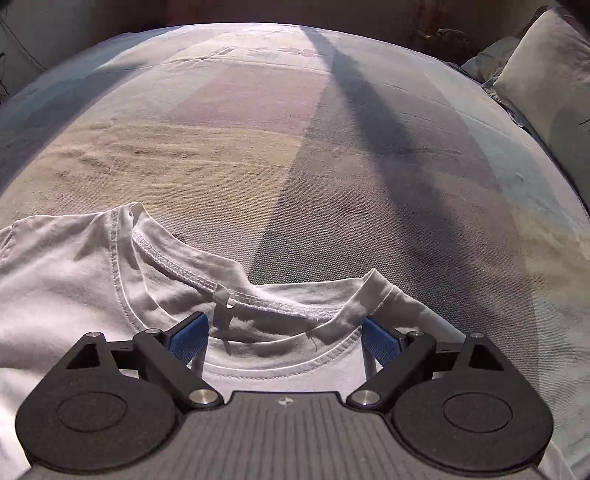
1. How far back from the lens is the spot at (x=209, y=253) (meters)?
0.173
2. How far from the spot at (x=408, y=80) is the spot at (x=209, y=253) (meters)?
0.548
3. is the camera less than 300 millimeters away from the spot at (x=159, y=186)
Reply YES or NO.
YES
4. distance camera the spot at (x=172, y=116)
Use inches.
10.9
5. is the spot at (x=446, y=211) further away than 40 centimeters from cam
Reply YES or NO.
NO
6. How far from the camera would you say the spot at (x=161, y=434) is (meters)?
0.043
